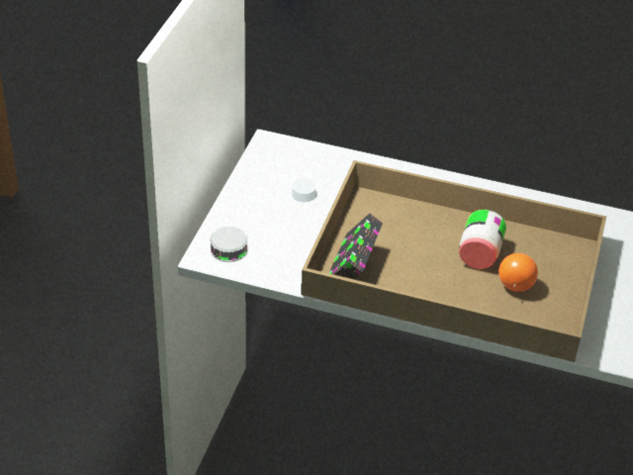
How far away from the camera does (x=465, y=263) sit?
2.814 meters

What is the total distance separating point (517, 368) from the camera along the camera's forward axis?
383.2 cm

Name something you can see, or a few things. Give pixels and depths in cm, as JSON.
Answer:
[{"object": "box", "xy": [356, 248], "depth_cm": 269.6}, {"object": "cap", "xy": [304, 190], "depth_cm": 294.5}]

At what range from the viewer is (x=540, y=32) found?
17.206 ft

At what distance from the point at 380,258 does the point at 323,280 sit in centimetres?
19.5

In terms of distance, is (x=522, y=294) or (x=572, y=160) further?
(x=572, y=160)

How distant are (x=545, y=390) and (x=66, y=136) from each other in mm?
1996

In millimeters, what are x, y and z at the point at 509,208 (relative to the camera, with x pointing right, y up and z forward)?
(448, 68, 2902)

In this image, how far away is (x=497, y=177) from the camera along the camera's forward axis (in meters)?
4.517

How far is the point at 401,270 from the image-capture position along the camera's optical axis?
2789 mm

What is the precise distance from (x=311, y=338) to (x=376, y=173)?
105.8 centimetres

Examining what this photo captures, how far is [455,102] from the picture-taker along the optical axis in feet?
15.914

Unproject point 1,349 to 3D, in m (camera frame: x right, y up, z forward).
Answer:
(-0.960, -0.342, 3.814)

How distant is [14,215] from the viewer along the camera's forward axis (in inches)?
168.21

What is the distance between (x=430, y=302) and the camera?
262.1 cm

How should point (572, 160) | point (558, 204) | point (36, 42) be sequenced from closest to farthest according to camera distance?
1. point (558, 204)
2. point (572, 160)
3. point (36, 42)

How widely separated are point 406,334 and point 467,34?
1.766m

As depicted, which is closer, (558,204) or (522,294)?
(522,294)
